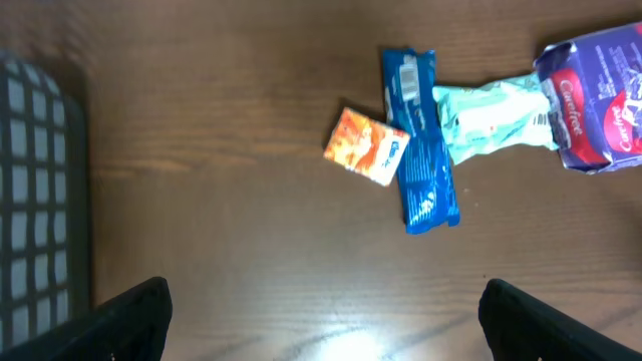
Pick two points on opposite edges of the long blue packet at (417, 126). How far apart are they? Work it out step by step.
Actual size ≈ 18.2 cm
Endpoints: (405, 49), (433, 226)
Size in the image = √((433 - 405)² + (226 - 49)²) = 179 px
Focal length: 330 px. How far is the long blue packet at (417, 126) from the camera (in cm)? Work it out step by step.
Distance from the camera = focal length × actual size / size in the image = 330 × 18.2 / 179 = 33.6 cm
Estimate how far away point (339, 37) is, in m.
0.35
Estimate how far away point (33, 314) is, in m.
0.26
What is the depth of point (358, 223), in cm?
34.1
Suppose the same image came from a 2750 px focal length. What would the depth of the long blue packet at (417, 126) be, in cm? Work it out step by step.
Distance from the camera = focal length × actual size / size in the image = 2750 × 18.2 / 179 = 279.6 cm
